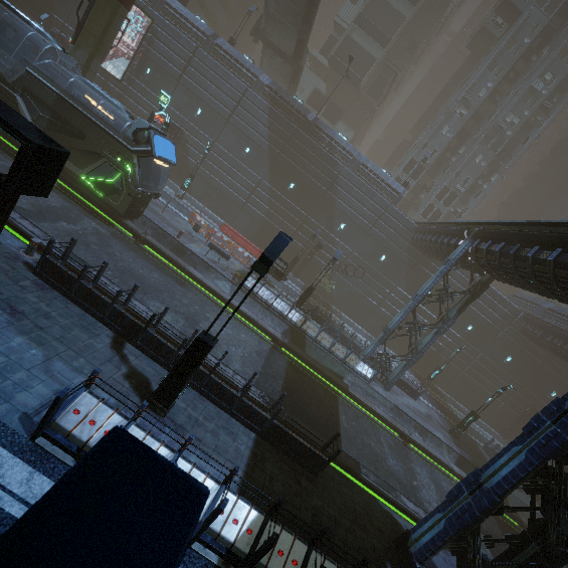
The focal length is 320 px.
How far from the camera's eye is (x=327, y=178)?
32756 mm

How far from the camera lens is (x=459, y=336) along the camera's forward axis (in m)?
34.0

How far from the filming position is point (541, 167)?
5794 centimetres

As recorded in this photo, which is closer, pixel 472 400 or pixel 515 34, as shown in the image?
pixel 472 400

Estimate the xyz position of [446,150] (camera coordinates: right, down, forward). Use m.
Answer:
(22.93, -18.67, 44.85)

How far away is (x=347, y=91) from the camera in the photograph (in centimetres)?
4873

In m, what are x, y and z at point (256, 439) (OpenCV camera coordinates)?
(-0.83, 4.89, 9.93)

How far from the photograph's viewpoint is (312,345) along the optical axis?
20.8 metres

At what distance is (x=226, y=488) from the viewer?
6.95 meters

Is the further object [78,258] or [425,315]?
[425,315]

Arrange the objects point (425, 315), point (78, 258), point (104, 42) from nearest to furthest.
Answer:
point (78, 258)
point (104, 42)
point (425, 315)

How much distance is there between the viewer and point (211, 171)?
34.1 m

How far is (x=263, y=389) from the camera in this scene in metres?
14.7

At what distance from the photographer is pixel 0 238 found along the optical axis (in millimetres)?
10420

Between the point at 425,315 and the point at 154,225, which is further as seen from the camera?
the point at 425,315

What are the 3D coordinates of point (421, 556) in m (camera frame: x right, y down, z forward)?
(3.91, 7.71, 8.65)

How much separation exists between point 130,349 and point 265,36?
121 feet

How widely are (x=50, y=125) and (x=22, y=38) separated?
5657 millimetres

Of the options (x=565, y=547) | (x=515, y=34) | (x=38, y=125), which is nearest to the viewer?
(x=565, y=547)

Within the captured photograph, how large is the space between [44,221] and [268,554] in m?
15.8

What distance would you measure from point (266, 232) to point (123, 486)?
3443 cm

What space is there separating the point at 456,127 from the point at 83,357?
50.1 m

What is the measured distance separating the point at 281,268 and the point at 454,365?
24310mm
